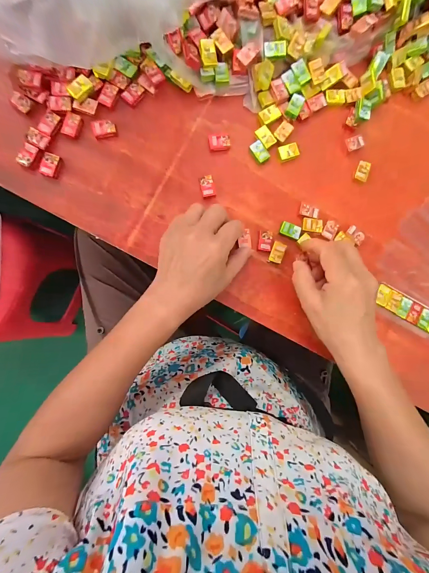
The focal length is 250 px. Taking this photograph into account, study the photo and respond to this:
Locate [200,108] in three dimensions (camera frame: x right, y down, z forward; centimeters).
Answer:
(-1.7, -21.8, 30.6)

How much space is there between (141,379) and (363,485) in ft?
0.905

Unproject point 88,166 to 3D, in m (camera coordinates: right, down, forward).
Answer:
(-0.148, -0.141, 0.292)

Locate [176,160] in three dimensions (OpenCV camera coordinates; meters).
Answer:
(-0.047, -0.154, 0.305)

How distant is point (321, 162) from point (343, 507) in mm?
356

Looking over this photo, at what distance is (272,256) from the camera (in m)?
0.309

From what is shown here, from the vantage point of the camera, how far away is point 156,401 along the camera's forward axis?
0.328 m

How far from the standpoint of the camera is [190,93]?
0.299 m

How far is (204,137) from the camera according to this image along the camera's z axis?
0.308 m

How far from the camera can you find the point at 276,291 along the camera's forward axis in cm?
32.1

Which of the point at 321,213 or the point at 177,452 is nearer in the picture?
the point at 177,452

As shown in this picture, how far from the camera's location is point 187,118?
0.305 m

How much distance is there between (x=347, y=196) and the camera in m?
0.323

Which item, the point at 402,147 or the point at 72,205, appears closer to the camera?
the point at 72,205

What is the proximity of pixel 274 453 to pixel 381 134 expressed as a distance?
402 mm

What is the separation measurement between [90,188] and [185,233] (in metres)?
0.139

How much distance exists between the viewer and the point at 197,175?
0.308 m

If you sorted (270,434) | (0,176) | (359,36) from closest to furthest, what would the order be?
1. (270,434)
2. (0,176)
3. (359,36)

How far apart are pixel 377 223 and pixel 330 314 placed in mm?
173

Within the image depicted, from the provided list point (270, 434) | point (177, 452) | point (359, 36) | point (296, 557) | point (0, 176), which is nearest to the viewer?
point (296, 557)

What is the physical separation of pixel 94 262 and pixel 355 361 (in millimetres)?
408

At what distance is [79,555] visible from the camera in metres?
0.143

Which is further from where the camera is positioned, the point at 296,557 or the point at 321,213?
the point at 321,213
